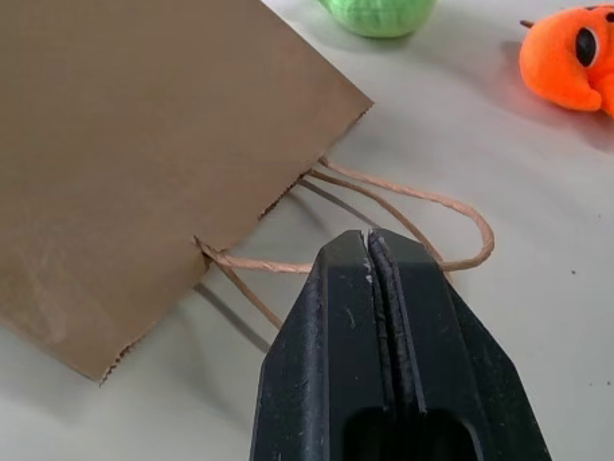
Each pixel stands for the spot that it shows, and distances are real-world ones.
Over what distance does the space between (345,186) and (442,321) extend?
0.195m

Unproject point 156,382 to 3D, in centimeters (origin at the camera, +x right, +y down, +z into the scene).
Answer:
(-5.4, 5.4, 19.0)

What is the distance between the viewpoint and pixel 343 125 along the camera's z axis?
0.911ft

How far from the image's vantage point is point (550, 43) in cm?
29.8

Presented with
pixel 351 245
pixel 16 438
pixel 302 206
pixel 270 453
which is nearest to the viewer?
pixel 270 453

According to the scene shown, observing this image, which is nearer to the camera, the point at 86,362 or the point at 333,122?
the point at 86,362

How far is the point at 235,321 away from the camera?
208 millimetres

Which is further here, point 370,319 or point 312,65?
point 312,65

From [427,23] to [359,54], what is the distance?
68 mm

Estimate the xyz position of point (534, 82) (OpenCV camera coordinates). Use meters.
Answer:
(0.132, -0.086, 0.302)

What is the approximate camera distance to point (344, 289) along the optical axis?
0.072m

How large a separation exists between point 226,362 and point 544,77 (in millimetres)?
237

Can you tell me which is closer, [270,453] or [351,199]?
[270,453]

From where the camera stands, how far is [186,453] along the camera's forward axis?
0.177 meters

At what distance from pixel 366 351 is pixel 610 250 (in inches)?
9.03

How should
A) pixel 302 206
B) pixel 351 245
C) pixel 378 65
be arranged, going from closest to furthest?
pixel 351 245
pixel 302 206
pixel 378 65

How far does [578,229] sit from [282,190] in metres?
0.144

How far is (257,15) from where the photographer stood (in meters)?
0.278

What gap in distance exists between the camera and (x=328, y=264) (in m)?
0.077

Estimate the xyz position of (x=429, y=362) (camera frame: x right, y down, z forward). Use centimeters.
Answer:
(1.4, 1.5, 6.2)

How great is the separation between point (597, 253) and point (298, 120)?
15.6 centimetres

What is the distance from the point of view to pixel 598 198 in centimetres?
26.9

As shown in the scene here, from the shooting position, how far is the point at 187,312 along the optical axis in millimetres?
209
